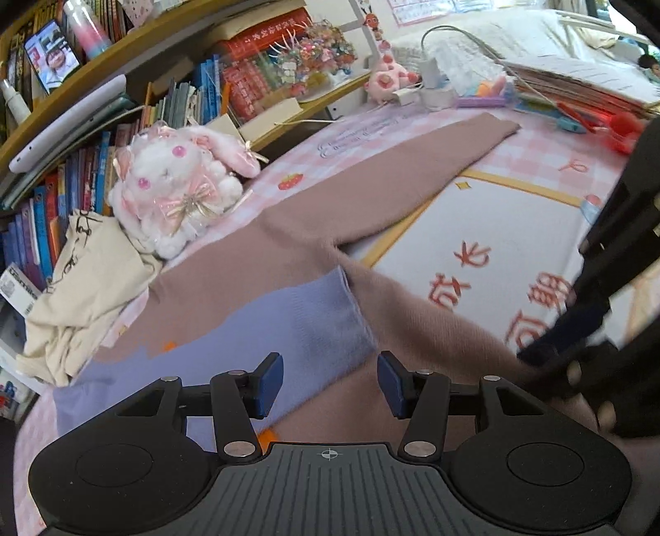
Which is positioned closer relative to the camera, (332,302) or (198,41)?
(332,302)

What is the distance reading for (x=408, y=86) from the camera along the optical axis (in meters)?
0.465

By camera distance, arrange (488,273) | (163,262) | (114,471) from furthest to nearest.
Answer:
(163,262) > (488,273) > (114,471)

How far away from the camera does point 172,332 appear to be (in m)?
0.268

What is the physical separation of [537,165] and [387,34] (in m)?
0.941

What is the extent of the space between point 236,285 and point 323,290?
0.099m

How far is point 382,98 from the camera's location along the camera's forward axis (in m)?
0.475

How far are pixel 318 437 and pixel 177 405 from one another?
9.8 centimetres

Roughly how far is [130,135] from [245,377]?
525 mm

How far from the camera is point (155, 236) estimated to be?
1.214 ft

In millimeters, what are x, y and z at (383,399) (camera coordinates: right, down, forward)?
(28, 61, 155)

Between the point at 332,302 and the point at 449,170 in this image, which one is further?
the point at 449,170

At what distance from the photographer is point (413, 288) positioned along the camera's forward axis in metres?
0.205

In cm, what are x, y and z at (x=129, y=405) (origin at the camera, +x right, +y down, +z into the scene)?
(-6.0, 3.6, 7.2)

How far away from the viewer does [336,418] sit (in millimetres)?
158

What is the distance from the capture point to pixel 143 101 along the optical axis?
0.398 m

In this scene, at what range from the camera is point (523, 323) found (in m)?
0.155

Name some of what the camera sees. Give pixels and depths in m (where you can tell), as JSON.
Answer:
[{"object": "mauve sweater", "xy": [288, 230], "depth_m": 0.296}, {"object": "charger cable", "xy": [459, 29]}, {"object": "plush rabbit", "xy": [177, 190], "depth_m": 0.356}]
